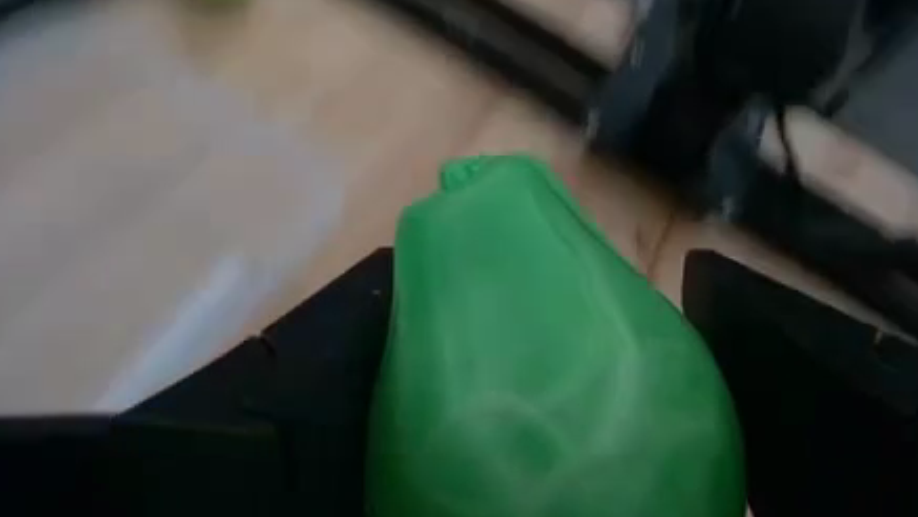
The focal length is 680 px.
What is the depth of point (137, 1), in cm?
43.7
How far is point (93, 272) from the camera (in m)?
0.316
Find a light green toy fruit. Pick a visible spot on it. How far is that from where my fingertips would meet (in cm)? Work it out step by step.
Where the fingertips would meet: pixel (547, 289), depth ≈ 11.0 cm
Light green toy fruit: pixel (555, 433), depth ≈ 6.9 cm
Forward = object depth − fingertip depth = 6.9 − 11.0 = -4.1 cm
Right of the fingertips ≈ -0.3 cm
Down from the fingertips ≈ 0.8 cm
Total distance = √(forward² + right² + down²) = √((-4.1)² + (-0.3)² + 0.8²) = 4.2 cm
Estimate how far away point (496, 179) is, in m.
0.093
